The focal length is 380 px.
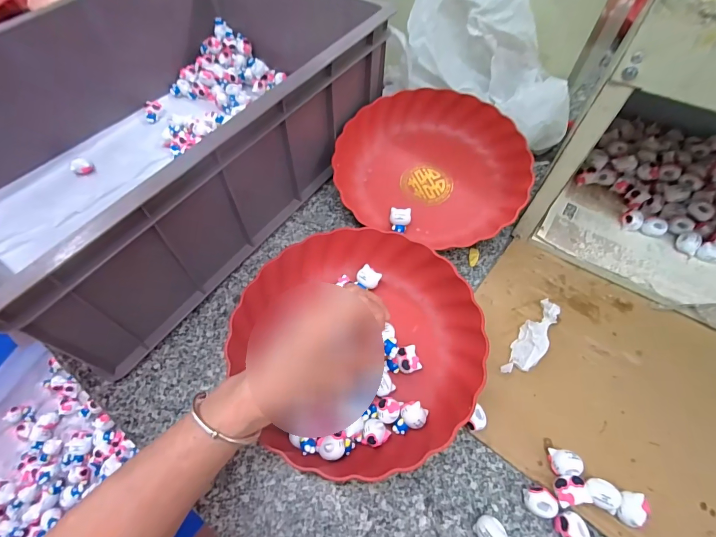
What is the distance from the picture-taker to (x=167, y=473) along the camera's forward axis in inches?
10.29

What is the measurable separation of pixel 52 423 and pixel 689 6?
0.839 meters

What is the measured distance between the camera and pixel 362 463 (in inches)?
12.66

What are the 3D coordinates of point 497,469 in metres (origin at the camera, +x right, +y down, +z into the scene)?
(0.128, 0.185, 0.347)

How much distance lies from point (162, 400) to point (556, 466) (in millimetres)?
376

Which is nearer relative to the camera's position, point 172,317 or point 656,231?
point 172,317

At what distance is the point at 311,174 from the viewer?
0.506 meters

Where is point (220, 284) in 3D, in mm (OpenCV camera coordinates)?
(-163, 20, 448)

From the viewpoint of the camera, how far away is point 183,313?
0.423 m

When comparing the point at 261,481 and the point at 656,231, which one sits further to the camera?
the point at 656,231

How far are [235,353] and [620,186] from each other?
520 millimetres

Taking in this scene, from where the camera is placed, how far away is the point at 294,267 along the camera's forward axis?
1.415 feet

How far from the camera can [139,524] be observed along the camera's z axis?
249 mm

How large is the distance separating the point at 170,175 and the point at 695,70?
40.4 centimetres

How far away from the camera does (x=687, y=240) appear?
0.448 meters

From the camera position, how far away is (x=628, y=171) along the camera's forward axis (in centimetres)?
50.0

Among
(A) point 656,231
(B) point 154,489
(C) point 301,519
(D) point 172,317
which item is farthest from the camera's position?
(A) point 656,231

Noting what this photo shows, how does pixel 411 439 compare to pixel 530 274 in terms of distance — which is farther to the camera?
pixel 530 274

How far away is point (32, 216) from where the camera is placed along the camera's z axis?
495 mm

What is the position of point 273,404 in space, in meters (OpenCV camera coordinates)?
(-0.065, 0.105, 0.291)

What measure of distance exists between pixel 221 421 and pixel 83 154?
0.482m

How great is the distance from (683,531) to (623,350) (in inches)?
6.28

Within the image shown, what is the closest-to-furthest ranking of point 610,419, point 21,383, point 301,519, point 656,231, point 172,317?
1. point 301,519
2. point 610,419
3. point 172,317
4. point 656,231
5. point 21,383
